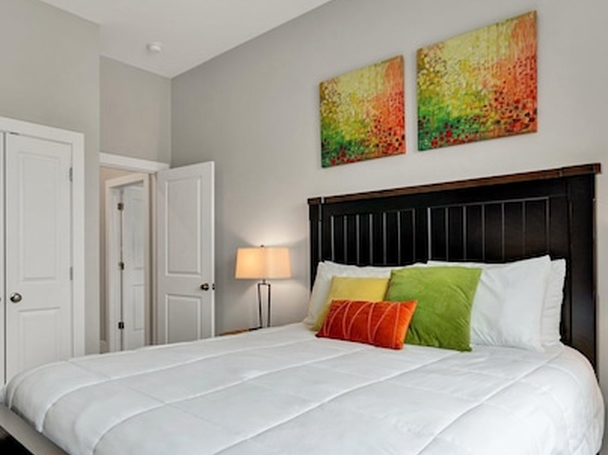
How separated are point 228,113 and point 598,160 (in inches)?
109

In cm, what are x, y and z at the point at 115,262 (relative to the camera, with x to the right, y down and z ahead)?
(-230, 43, 548)

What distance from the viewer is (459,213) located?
2.91m

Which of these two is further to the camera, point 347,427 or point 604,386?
point 604,386

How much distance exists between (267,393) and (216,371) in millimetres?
335

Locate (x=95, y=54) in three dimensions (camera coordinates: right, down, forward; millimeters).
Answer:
(-1655, -1365, 3667)

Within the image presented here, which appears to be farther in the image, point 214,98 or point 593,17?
point 214,98

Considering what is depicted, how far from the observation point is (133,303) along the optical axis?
5510 millimetres

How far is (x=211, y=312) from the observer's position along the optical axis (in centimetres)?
400

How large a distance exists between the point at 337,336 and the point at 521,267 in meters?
0.94

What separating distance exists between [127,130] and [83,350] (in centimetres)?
207

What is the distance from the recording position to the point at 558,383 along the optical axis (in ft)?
5.84

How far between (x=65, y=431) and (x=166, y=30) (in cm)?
344

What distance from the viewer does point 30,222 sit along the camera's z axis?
124 inches

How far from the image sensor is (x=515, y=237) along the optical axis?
8.89 feet

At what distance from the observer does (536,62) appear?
272 centimetres

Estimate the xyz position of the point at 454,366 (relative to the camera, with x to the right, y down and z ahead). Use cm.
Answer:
(56, 54, 186)

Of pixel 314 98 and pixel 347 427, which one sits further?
pixel 314 98

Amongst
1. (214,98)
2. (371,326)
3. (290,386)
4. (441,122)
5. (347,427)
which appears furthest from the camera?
(214,98)

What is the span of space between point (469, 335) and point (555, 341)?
0.49 m

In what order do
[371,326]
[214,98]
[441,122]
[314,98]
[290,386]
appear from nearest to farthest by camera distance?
[290,386]
[371,326]
[441,122]
[314,98]
[214,98]

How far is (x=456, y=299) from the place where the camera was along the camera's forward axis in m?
2.31

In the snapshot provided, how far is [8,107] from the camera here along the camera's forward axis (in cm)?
310
